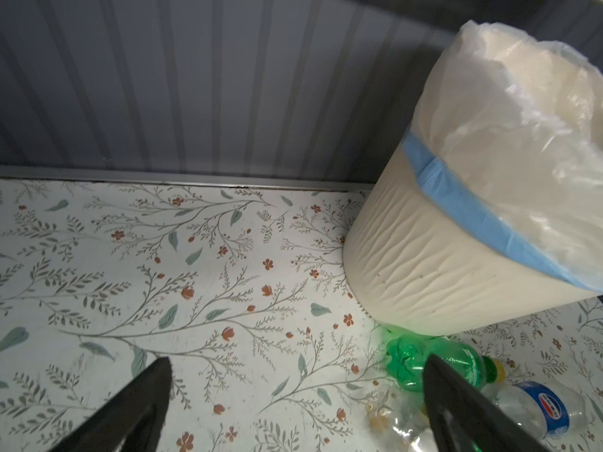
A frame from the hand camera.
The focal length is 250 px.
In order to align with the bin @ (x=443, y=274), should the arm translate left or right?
right
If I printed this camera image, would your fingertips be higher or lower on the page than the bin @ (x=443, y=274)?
Lower.
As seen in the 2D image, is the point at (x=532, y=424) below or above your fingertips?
Below.
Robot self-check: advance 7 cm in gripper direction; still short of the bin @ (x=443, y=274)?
Yes.
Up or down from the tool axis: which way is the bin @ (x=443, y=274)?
Down.
